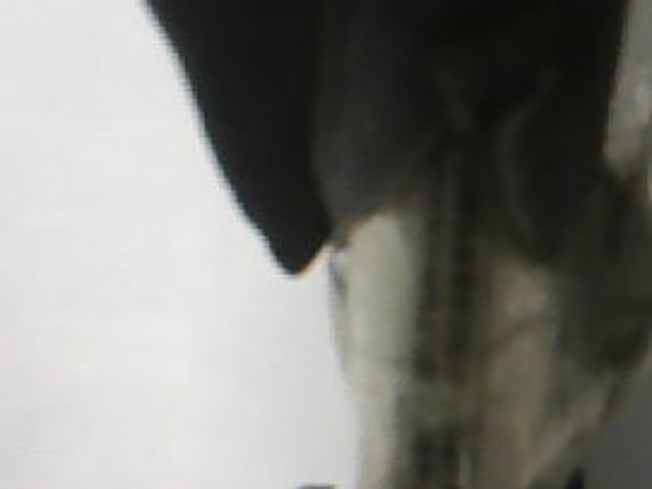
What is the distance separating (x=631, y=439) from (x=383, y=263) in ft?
3.29

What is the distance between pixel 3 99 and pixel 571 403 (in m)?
0.23

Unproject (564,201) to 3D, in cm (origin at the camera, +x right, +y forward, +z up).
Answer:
(1.8, 8.7, 0.3)

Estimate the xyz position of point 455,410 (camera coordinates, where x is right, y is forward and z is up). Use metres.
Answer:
(0.010, 0.093, -0.013)

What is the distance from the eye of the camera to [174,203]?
1.059 feet

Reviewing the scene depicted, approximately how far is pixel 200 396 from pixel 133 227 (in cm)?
4.9

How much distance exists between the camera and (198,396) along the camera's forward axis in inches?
12.73

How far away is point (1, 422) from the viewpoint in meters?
0.30

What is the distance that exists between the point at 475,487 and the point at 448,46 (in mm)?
38

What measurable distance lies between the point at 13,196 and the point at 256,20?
23.1 cm

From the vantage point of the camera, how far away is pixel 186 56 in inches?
3.41

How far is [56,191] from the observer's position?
308 millimetres

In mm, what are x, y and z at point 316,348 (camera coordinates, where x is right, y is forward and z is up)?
(-3, 337, -30)

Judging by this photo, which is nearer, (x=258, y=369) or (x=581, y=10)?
(x=581, y=10)

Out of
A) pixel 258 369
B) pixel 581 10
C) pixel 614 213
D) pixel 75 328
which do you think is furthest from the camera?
pixel 258 369

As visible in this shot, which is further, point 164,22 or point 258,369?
point 258,369

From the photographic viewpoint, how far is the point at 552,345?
9.5cm

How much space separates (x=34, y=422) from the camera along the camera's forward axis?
30.2cm

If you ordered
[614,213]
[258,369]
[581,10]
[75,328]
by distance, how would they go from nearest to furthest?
1. [581,10]
2. [614,213]
3. [75,328]
4. [258,369]

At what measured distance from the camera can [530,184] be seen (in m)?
0.08

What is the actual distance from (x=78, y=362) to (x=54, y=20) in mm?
86

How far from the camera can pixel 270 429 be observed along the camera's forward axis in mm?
333

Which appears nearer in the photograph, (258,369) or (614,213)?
(614,213)
